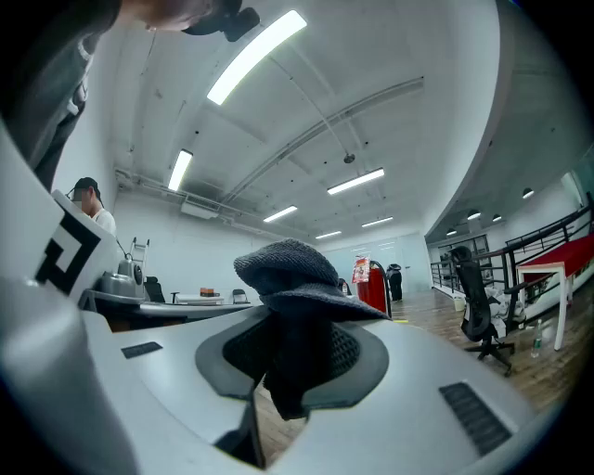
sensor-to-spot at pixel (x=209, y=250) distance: 388 centimetres.
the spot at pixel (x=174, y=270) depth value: 295 centimetres.
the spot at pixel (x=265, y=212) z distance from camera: 550 centimetres.
